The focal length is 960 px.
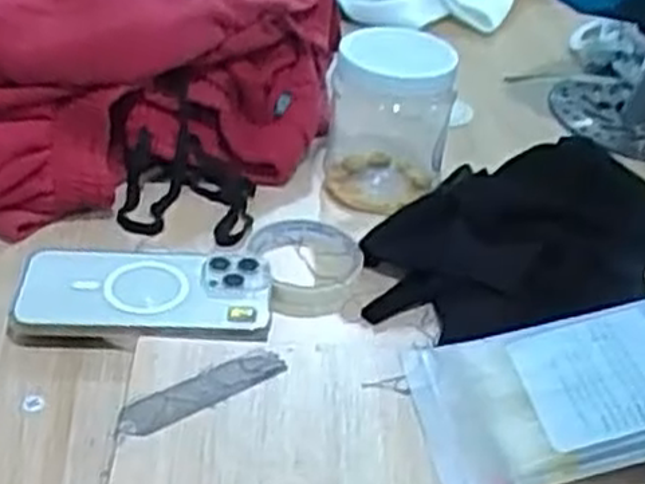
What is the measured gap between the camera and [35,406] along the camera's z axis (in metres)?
0.566

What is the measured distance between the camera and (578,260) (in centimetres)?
69.7

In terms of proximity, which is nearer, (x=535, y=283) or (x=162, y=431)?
(x=162, y=431)

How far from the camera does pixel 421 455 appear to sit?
507mm

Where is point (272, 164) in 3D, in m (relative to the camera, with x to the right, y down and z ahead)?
(-0.040, -0.062, 0.767)

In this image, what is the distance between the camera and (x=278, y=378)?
1.792 ft

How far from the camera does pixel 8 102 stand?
0.700 m

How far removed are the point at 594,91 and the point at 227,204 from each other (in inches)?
16.84

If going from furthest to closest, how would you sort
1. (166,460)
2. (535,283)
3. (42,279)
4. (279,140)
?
(279,140) > (535,283) > (42,279) > (166,460)

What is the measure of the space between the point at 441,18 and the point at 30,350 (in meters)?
0.643

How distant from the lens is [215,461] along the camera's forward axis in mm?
491

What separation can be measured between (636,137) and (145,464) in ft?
2.003

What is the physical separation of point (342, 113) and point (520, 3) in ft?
1.319

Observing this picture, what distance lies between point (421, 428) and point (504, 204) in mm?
242

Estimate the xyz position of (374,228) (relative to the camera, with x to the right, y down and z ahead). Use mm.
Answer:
(40, -10, 727)

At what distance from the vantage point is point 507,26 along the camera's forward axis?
42.27 inches

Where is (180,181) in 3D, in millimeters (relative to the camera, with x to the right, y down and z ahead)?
(-114, -48, 768)

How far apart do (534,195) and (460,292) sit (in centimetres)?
10.5

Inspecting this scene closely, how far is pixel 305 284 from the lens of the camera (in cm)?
68.2

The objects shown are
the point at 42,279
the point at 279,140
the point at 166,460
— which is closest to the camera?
the point at 166,460

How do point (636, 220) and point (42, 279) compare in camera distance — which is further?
point (636, 220)

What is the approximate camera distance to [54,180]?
679 mm

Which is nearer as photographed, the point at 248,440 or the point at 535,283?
the point at 248,440
